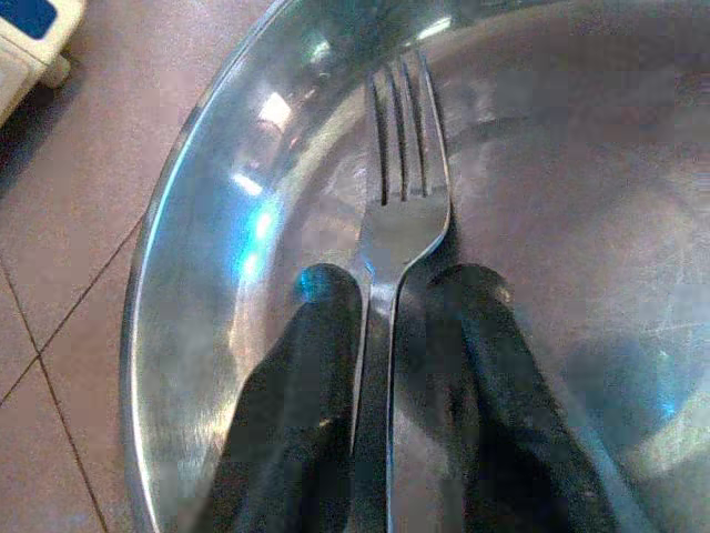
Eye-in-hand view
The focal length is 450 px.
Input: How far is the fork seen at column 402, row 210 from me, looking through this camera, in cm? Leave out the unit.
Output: 11.7
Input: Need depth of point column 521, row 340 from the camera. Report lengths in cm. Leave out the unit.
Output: 6.9
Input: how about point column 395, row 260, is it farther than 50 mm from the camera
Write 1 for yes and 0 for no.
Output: 1
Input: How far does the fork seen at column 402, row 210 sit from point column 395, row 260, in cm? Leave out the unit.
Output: 1.6
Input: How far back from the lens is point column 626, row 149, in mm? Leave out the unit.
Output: 101
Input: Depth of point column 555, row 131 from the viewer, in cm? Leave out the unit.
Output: 11.0
